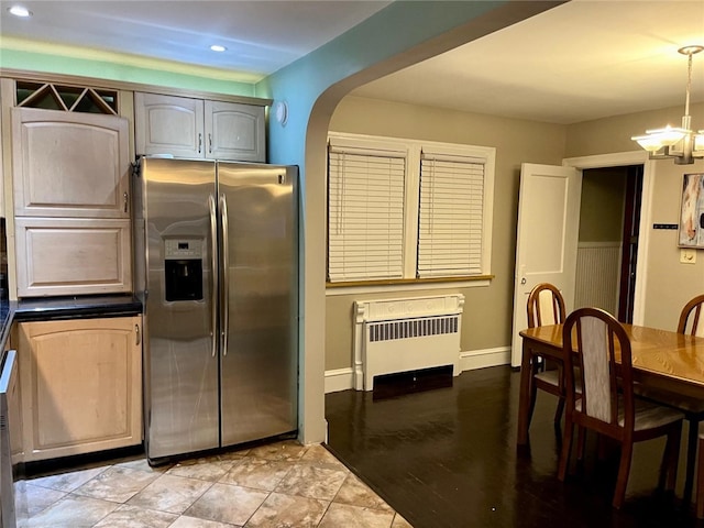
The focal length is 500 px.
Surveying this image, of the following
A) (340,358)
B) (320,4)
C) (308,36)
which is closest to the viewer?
(320,4)

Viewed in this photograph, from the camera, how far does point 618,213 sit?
588 cm

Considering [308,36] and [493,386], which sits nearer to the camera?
[308,36]

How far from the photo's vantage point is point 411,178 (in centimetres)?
436

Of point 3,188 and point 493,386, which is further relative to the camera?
point 493,386

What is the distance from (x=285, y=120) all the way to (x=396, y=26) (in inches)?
48.5

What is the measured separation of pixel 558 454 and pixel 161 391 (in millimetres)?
2426

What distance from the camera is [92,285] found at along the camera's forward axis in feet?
10.00

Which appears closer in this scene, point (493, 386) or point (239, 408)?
point (239, 408)

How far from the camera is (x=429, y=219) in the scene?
4504 mm

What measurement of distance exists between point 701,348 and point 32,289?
12.7ft

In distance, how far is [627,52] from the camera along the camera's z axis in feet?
9.60

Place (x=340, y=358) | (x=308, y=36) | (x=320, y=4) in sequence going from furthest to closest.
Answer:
(x=340, y=358) → (x=308, y=36) → (x=320, y=4)

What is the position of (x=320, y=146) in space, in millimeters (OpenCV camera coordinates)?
(-193, -720, 3096)

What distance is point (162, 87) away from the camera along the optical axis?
312 centimetres

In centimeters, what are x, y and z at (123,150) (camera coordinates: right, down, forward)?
(-138, -69, 304)

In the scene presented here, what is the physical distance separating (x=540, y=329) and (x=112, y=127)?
118 inches

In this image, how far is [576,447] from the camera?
10.3ft

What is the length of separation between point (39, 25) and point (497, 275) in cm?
411

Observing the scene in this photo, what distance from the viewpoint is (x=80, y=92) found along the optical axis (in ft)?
9.78

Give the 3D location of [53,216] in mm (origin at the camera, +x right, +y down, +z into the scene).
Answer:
(-1724, -276, 2906)

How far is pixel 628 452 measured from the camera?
2514mm

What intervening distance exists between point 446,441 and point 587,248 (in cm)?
341
